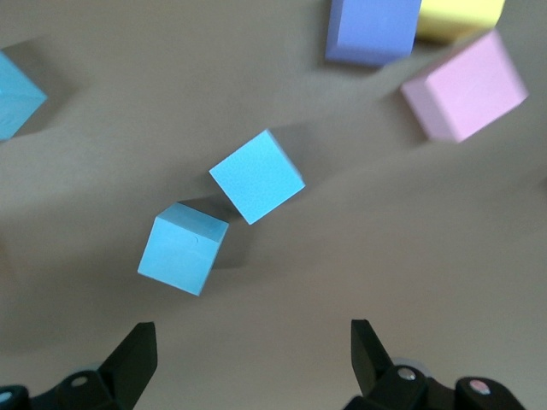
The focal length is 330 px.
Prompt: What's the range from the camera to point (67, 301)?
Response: 37.6 cm

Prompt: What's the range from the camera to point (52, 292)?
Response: 37.3 cm

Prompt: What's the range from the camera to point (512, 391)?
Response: 40.4 cm

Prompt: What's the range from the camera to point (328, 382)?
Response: 40.3 cm

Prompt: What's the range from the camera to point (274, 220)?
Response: 35.3 cm

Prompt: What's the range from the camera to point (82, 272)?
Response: 36.8 cm

